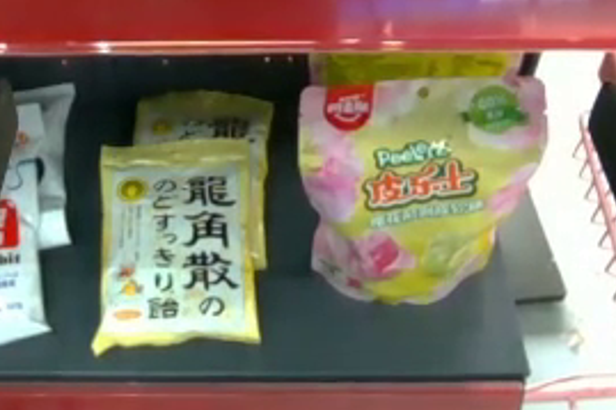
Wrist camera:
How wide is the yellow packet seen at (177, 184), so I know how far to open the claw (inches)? 4.9 in
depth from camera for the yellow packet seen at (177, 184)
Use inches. 26.4 in
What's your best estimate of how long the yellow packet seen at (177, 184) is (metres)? 0.177 m
